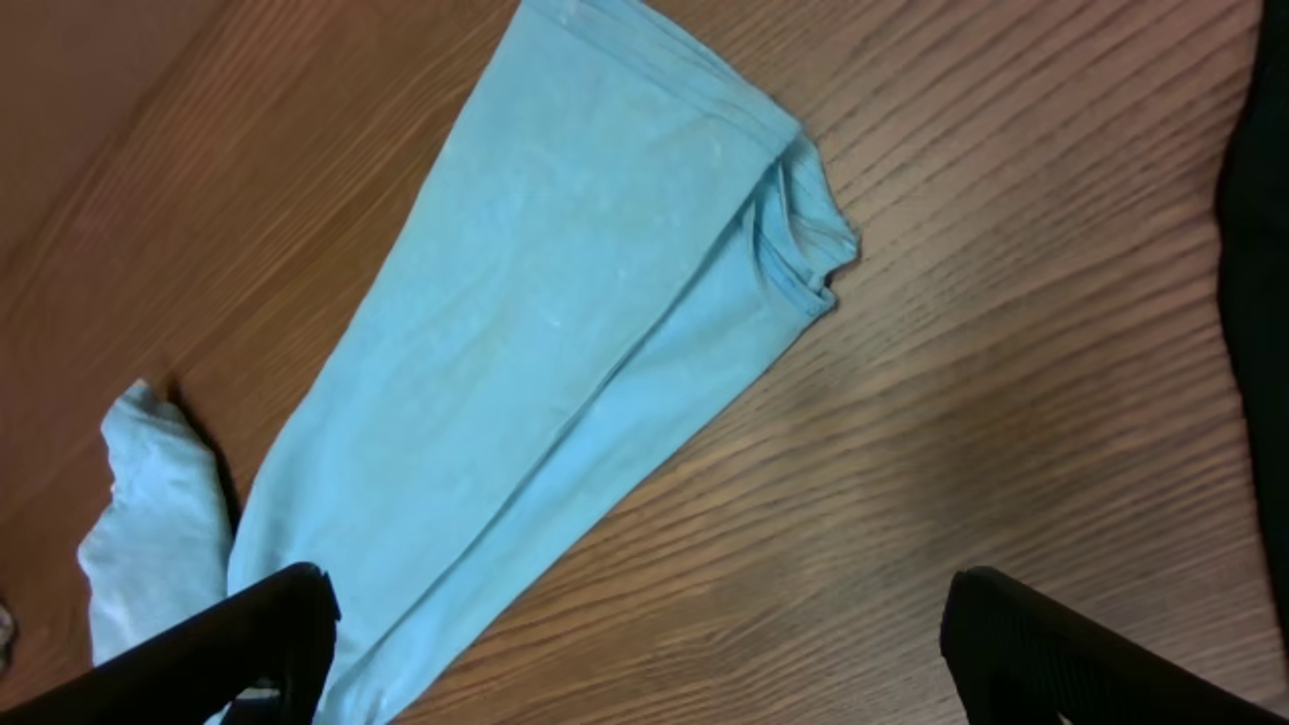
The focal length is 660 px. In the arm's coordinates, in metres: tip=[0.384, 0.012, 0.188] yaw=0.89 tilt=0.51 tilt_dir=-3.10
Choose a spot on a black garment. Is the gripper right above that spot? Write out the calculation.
Black garment: at (1255, 170)
Spot straight below the gripper: (800, 418)
Gap right in the picture ≈ 0.147 m
Gap up in the picture ≈ 0.092 m
Picture right, in the arm's axes = (cos(yaw), sin(yaw)) = (cos(0.89), sin(0.89)) = (0.629, 0.777)
Picture up, in the arm's axes = (-sin(yaw), cos(yaw)) = (-0.777, 0.629)
Move = gap right × picture right + gap up × picture up = 0.147 × (0.629, 0.777) + 0.092 × (-0.777, 0.629) = (0.021, 0.172) m
New position = tip + move = (0.384, 0.012) + (0.021, 0.172) = (0.405, 0.184) m
Length of the move = √(0.021² + 0.172²) = 0.173 m
Lined up (within 0.02 m)? 0.173 ≥ 0.02, so no
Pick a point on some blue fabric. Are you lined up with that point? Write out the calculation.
Blue fabric: at (625, 240)
Spot straight below the gripper: (800, 418)
Gap right in the picture ≈ -0.081 m
Gap up in the picture ≈ 0.079 m
Picture right, in the arm's axes = (cos(yaw), sin(yaw)) = (cos(0.89), sin(0.89)) = (0.629, 0.777)
Picture up, in the arm's axes = (-sin(yaw), cos(yaw)) = (-0.777, 0.629)
Move = gap right × picture right + gap up × picture up = -0.081 × (0.629, 0.777) + 0.079 × (-0.777, 0.629) = (-0.112, -0.013) m
New position = tip + move = (0.384, 0.012) + (-0.112, -0.013) = (0.272, -0.001) m
Length of the move = √((-0.112)² + (-0.013)²) = 0.113 m
Lined up (within 0.02 m)? 0.113 ≥ 0.02, so no
